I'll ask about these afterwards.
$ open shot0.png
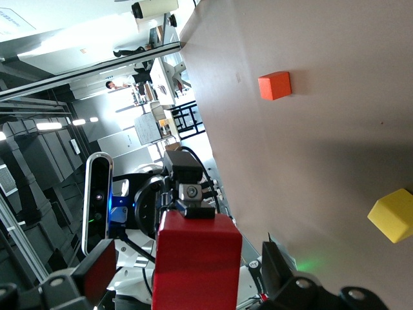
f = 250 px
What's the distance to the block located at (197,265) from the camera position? 147 mm
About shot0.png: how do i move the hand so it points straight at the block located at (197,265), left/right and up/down 4 mm right / 2 mm down
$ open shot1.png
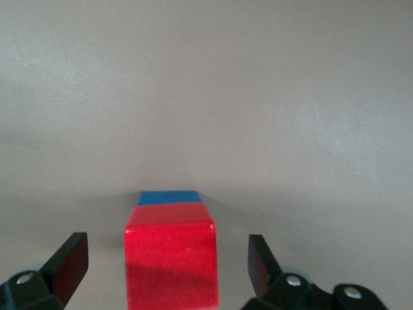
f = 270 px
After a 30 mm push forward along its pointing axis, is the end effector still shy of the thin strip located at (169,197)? yes
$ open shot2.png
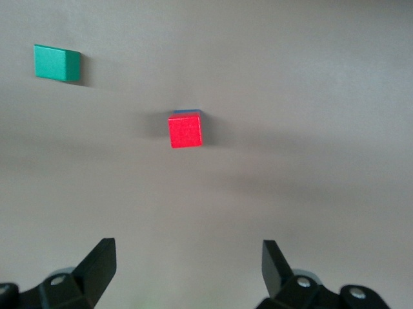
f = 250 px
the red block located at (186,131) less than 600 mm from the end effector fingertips yes
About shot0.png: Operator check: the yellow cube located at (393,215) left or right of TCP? right
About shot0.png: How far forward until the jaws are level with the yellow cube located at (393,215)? 173 mm
